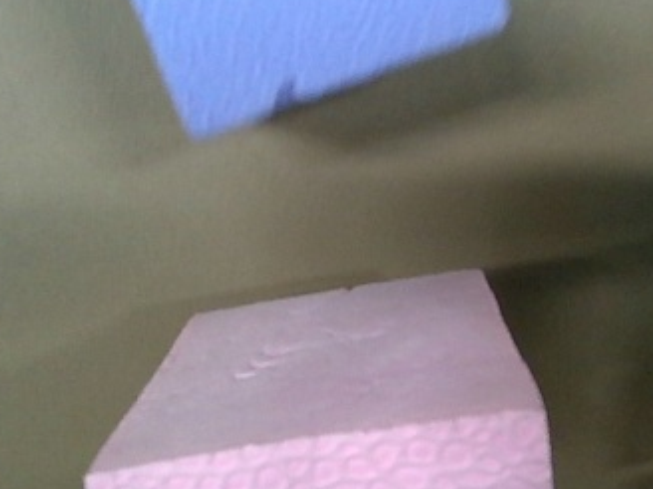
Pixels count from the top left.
> Give me the depth of the pink block at <337, 476>. (Unit: m)
0.095 meters.
> closest to cam between the surface at <116, 160> and the surface at <269, 74>?
The surface at <269, 74>.
> Compute the norm of the vector from the surface at <251, 199> to the pink block at <337, 476>. (Unit: m)
0.110 meters.
